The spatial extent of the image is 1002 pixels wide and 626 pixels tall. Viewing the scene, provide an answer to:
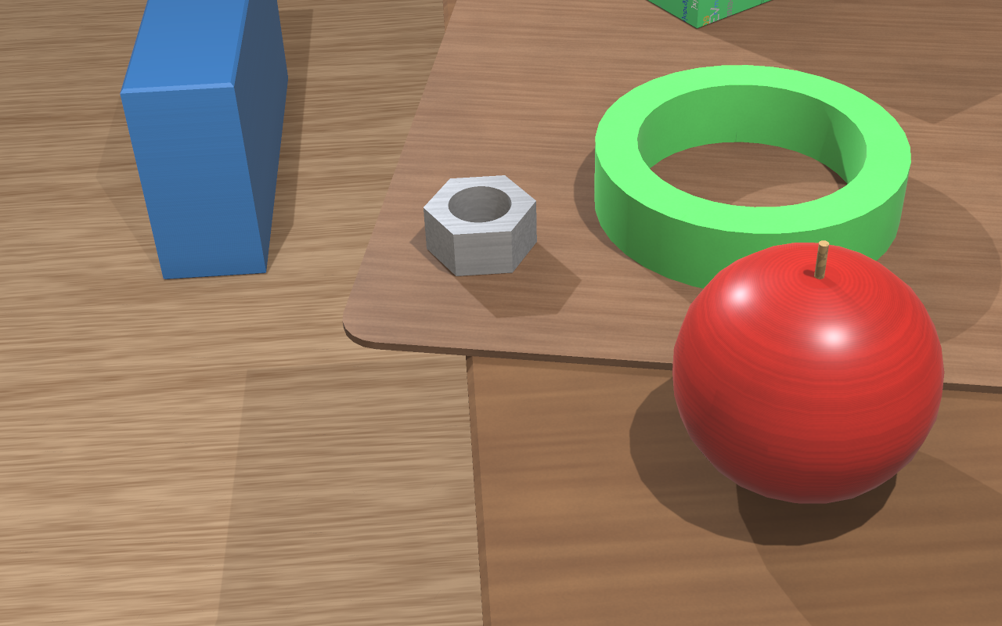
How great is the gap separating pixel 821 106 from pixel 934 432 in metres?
0.140

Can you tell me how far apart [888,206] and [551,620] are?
0.182 m

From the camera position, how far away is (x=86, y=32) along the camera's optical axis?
2382mm

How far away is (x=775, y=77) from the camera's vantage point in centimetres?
49.8

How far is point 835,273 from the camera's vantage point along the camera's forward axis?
0.349 metres

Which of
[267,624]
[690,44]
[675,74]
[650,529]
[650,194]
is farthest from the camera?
[267,624]

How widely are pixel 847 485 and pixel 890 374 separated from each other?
3.2cm

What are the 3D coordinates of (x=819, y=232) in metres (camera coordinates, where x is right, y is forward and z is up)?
(0.098, 0.428, 0.025)

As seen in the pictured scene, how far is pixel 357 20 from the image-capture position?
2.384 metres

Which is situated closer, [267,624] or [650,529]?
[650,529]

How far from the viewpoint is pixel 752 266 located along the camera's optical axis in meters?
0.358

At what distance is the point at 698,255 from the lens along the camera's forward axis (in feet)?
1.433

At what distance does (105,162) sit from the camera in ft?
6.763

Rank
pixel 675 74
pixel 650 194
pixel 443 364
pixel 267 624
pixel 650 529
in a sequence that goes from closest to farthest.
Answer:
pixel 650 529, pixel 650 194, pixel 675 74, pixel 267 624, pixel 443 364

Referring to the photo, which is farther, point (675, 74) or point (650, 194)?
point (675, 74)

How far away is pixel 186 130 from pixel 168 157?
47 millimetres

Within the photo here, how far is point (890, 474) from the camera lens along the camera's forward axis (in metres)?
0.353

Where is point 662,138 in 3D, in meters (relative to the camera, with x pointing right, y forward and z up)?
(0.058, 0.497, 0.062)

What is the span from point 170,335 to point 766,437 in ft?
4.872

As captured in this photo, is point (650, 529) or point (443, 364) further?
point (443, 364)

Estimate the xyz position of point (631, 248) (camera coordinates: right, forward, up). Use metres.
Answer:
(0.043, 0.455, 0.021)

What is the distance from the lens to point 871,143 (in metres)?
0.463

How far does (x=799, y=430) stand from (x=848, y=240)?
0.117 metres
